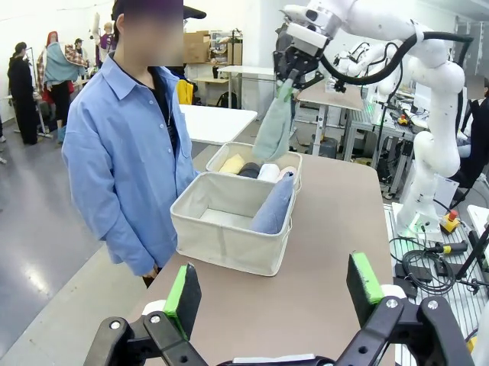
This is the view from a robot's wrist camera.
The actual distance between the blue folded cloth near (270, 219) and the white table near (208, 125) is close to 1.04 meters.
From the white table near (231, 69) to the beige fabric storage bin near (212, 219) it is 3.13 meters.
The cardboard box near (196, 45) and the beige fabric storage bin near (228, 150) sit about 3.24 meters from each other.
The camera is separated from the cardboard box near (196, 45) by 3.57 meters.
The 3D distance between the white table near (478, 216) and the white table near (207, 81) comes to 3.59 meters.
